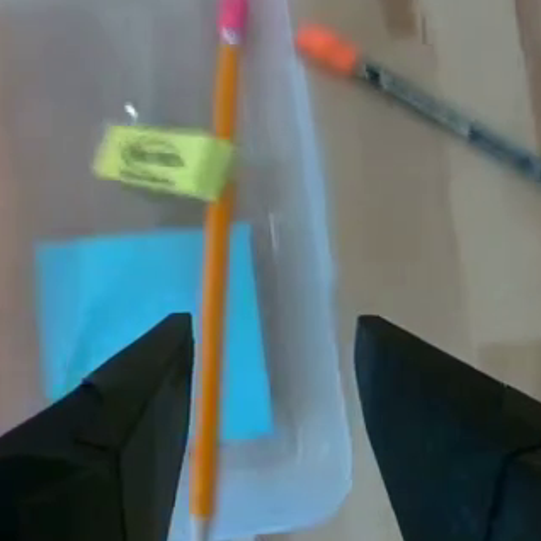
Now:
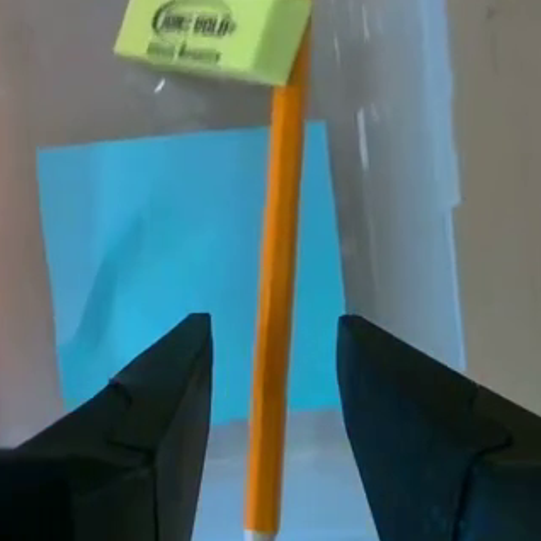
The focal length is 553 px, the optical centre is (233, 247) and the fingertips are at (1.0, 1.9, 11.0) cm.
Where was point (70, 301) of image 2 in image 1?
[58, 356]
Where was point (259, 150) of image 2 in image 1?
[198, 246]
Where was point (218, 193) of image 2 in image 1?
[168, 276]
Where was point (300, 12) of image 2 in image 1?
[225, 152]
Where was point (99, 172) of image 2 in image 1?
[82, 261]
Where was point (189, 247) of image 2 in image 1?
[147, 315]
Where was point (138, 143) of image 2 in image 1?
[110, 240]
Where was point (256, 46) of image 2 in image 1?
[196, 174]
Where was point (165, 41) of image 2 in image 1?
[132, 168]
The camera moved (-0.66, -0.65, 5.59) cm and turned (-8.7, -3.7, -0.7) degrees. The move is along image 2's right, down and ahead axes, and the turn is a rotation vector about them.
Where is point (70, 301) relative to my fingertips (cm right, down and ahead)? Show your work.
Match in image 1: (58, 356)
Lens distortion: small
With the camera's turn undone = (58, 356) rotated by (8.7, 3.7, 0.7) degrees = (99, 268)
Parallax in y = 268 - 301 = -33 px
Pixels from centre = 268 - 247 = 21 px
Depth = (focal length * move down - pixels from centre * move ahead) / parallax = (553 * (-0.65) - 21 * 5.59) / (-33) = (-359.45 - 117.39) / (-33) = -476.84 / (-33) = 14.4 cm
Right of the camera = (x - centre x) * depth / focal length = (70 - 233) * 14.4 / 553 = -4.2 cm
Down from the camera = (y - centre y) * depth / focal length = (301 - 247) * 14.4 / 553 = 1.4 cm
Offset = (right, down, depth) - fingertips = (-4.2, 1.4, 14.4) - (1.0, 1.9, 11.0) = (-5.2, -0.5, 3.4) cm
Would closing now pinch that exact spot? no
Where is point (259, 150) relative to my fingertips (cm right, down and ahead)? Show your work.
Match in image 1: (198, 246)
Lens distortion: small
With the camera's turn undone = (198, 246) rotated by (8.7, 3.7, 0.7) degrees = (234, 161)
Parallax in x = 234 - 259 = -25 px
Pixels from centre = 234 - 233 = 1 px
Depth = (focal length * move right - pixels from centre * move ahead) / parallax = (553 * (-0.66) - 1 * 5.59) / (-25) = (-364.98 - 5.59) / (-25) = -370.57 / (-25) = 14.8 cm
Right of the camera = (x - centre x) * depth / focal length = (259 - 233) * 14.8 / 553 = 0.7 cm
Down from the camera = (y - centre y) * depth / focal length = (150 - 247) * 14.8 / 553 = -2.6 cm
Offset = (right, down, depth) - fingertips = (0.7, -2.6, 14.8) - (1.0, 1.9, 11.0) = (-0.3, -4.5, 3.8) cm
Would closing now pinch that exact spot? no
